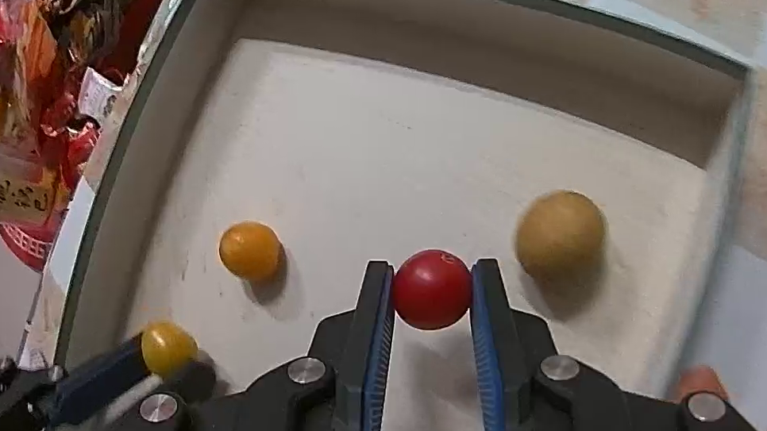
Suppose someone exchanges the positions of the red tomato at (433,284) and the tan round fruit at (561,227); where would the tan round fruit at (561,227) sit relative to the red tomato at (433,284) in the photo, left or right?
left

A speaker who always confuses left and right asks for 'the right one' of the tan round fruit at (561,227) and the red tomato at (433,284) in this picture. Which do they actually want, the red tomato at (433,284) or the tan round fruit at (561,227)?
the red tomato

